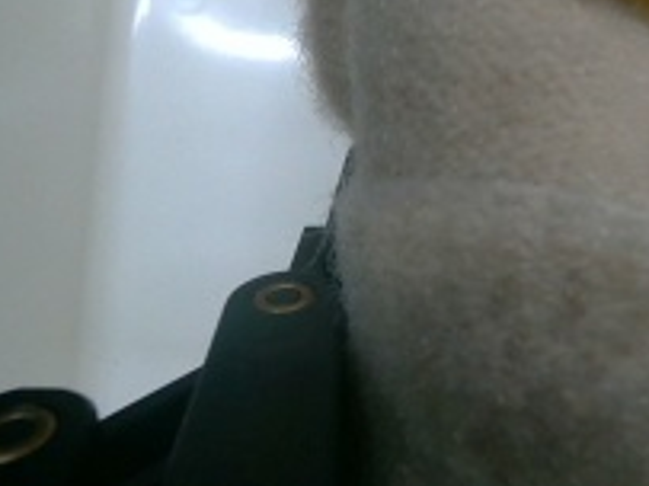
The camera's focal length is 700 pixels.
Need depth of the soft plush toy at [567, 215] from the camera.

Approximately 2.4 inches.

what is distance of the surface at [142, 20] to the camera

Approximately 8.7 inches.

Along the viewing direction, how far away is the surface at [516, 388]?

Approximately 2.4 inches.

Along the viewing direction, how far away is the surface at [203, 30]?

Approximately 8.7 inches.

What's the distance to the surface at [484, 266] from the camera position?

Approximately 2.5 inches.

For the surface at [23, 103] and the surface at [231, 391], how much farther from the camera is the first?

Approximately 4.7 inches.

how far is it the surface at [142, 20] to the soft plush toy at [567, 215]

Approximately 7.5 inches.

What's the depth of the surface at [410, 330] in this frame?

Approximately 2.6 inches.

